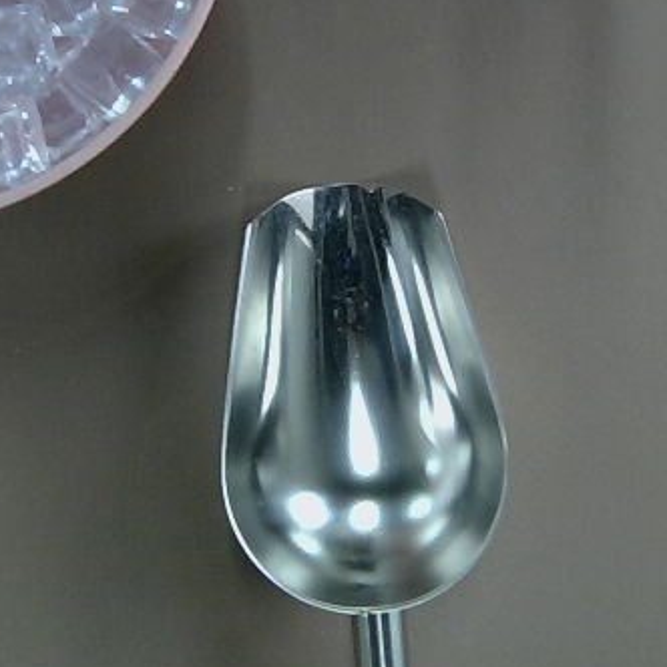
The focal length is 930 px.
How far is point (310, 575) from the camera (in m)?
0.315
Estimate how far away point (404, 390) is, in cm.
32.7
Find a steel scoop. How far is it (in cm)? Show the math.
Position in the image: (364, 438)
Endpoints: (223, 461), (502, 482)
Size in the image = sqrt((502 - 223)**2 + (482 - 461)**2) = 280 px
True size ~ 9.6 cm
Depth = focal length * true size / size in the image = 930 * 9.6 / 280 = 31.9 cm
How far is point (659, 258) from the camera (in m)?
0.354
